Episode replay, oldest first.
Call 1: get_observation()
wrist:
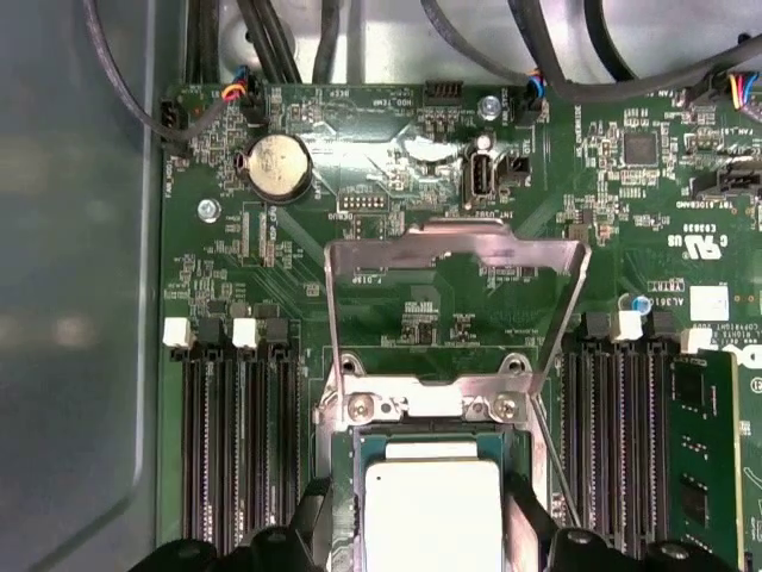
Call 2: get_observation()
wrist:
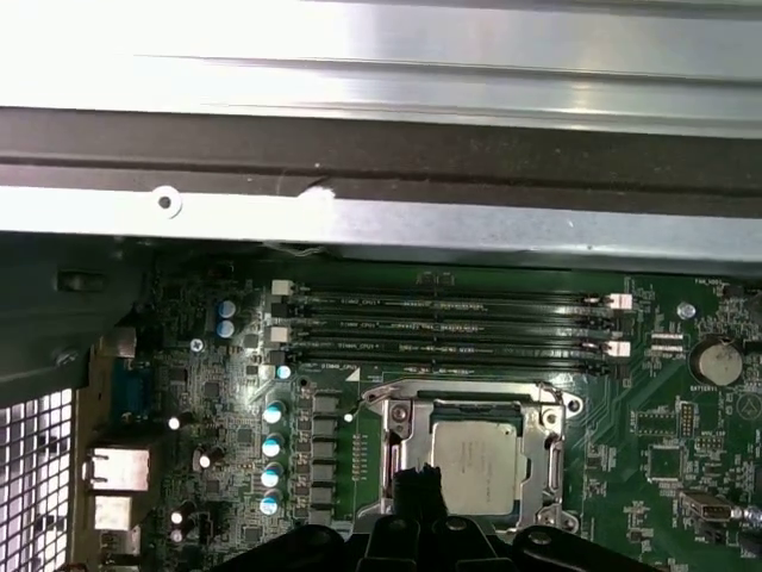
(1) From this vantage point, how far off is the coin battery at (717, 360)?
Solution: approximately 216 mm
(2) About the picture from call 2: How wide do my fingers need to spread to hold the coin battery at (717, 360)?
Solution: approximately 20 mm
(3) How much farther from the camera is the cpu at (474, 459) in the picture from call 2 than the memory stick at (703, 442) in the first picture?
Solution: 77 mm
